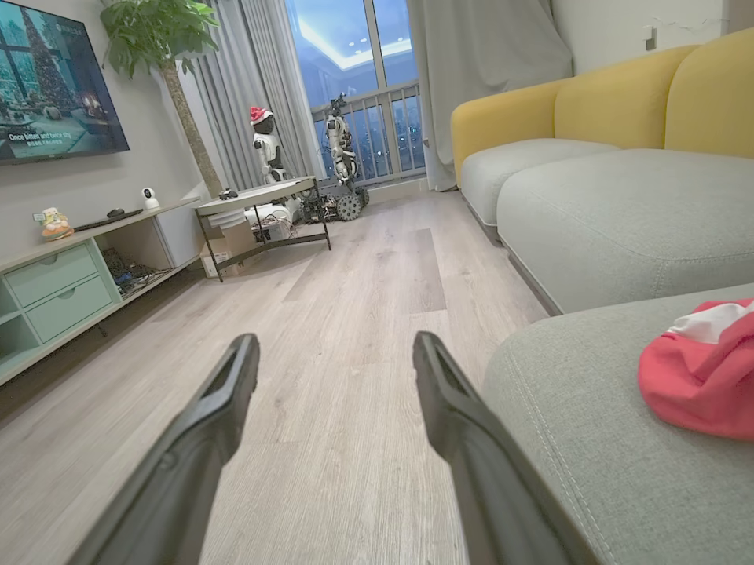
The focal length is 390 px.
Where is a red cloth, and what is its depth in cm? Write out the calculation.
Position in the image: (744, 387)
Endpoints: (737, 320), (737, 439)
Apparent size = 439 − 320 = 119 px
Physical size ≈ 7.3 cm
Depth = focal length × physical size ÷ apparent size = 390 × 7.3 ÷ 119 = 23.9 cm
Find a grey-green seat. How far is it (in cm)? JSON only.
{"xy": [677, 495], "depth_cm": 23.9}
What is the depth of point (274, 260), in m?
2.521
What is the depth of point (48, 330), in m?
1.505
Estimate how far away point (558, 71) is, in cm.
275.8
